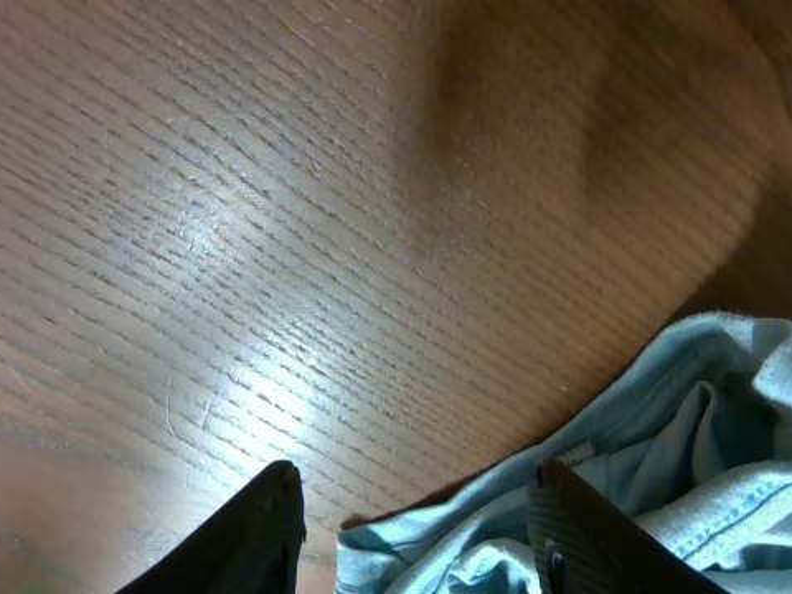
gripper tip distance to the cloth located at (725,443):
10.6 cm
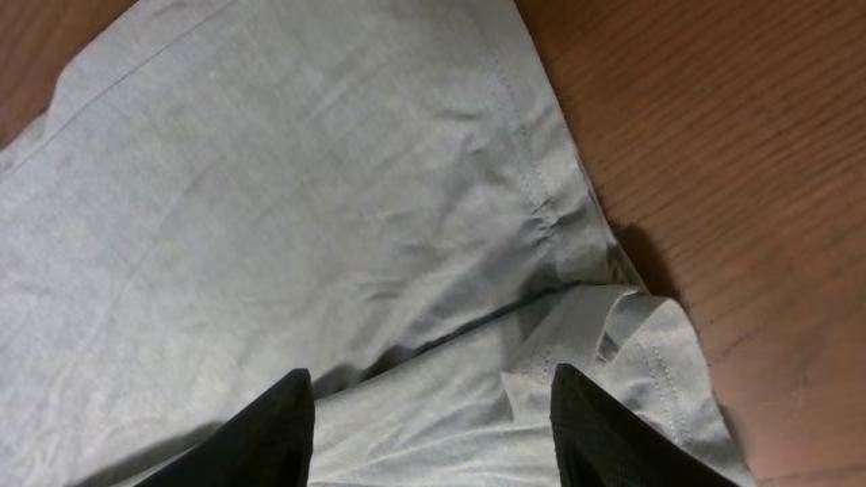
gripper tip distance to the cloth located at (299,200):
12.4 cm
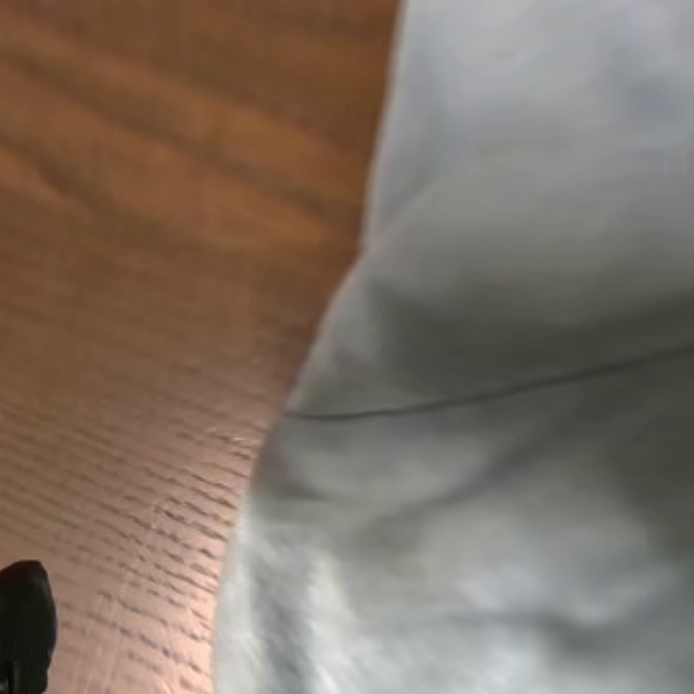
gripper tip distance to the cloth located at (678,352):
7.3 cm
